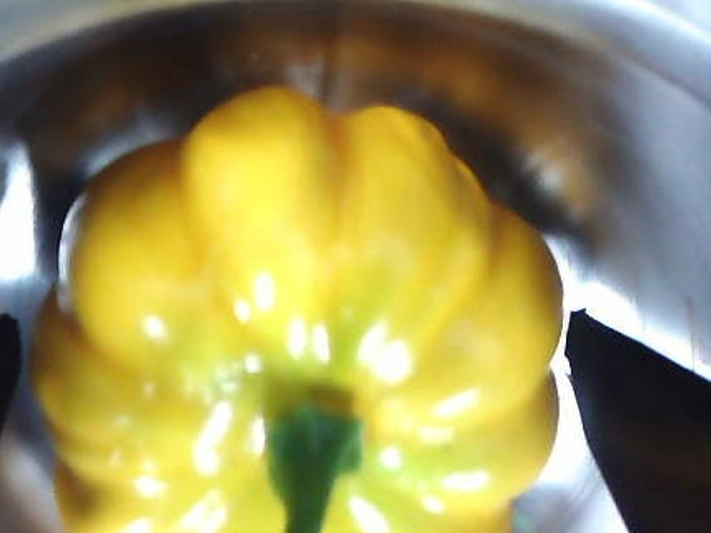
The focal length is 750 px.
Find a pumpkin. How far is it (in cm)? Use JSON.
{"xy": [302, 403], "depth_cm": 9.6}
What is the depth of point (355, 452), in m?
0.097
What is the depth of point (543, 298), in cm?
10.6
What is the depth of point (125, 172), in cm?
11.1
